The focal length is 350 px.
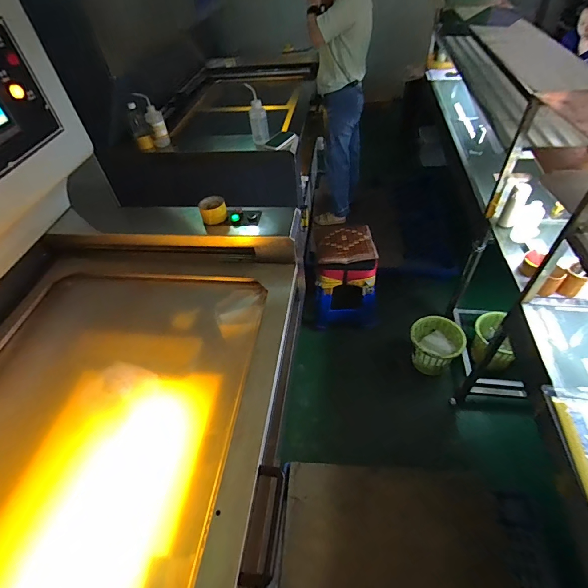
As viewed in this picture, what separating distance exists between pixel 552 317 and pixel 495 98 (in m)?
1.049

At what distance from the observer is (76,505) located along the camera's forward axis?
3.036 ft

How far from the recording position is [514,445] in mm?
1511

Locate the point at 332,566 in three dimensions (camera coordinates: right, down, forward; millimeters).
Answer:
(144, 1029, 1309)

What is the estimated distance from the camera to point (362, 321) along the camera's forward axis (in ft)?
6.563

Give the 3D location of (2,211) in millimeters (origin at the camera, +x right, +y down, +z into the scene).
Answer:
(-690, -194, 819)

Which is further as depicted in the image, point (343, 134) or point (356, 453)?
point (343, 134)

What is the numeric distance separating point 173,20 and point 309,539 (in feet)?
9.080

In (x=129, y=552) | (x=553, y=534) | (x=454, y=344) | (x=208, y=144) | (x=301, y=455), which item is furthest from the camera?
(x=208, y=144)

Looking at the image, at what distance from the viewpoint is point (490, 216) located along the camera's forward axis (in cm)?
156.5

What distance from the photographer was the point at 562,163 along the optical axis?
4.391 ft

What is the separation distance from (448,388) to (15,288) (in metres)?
1.890

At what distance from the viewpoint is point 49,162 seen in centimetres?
95.2

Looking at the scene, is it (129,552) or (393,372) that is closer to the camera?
(129,552)

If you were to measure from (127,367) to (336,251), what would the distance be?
3.796 ft

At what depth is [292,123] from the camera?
213.9 centimetres

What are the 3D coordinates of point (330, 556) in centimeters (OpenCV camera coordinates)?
(13.9, 100.5, 132.8)

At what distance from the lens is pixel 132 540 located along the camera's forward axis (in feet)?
2.980

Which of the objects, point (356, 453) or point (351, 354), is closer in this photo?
point (356, 453)

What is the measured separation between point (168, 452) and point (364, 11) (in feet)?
7.400

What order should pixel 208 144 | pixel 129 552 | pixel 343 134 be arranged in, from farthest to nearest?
pixel 208 144, pixel 343 134, pixel 129 552

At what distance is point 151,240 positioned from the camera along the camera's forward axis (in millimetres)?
1219

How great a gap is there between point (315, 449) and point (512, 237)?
133.1 centimetres
